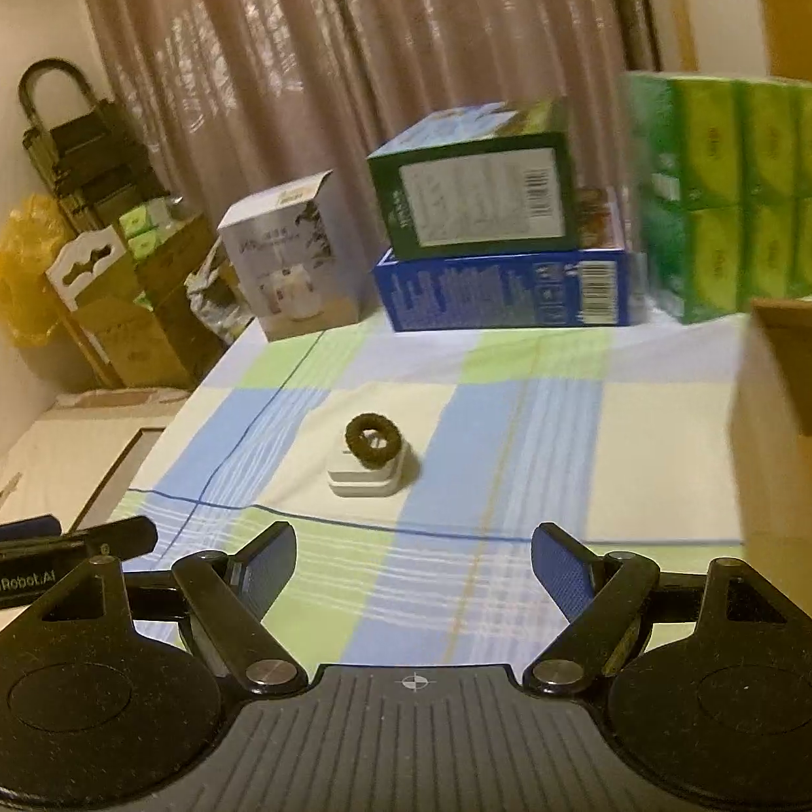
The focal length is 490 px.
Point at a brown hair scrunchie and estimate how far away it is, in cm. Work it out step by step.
Position in the image: (370, 423)
Edges: (354, 418), (391, 459)
Span in the image = √((391 - 354)² + (459 - 418)²) = 55 px
Real span ≈ 4.6 cm
Depth = focal length × real span / span in the image = 490 × 4.6 / 55 = 41.0 cm
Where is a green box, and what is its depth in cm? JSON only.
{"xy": [472, 178], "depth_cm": 42.8}
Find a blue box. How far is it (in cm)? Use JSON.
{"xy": [595, 284], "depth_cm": 46.4}
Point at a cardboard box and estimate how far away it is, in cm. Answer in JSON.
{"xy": [286, 234], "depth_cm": 54.1}
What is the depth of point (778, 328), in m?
0.270
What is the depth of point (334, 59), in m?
1.167
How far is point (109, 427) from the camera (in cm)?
114.2
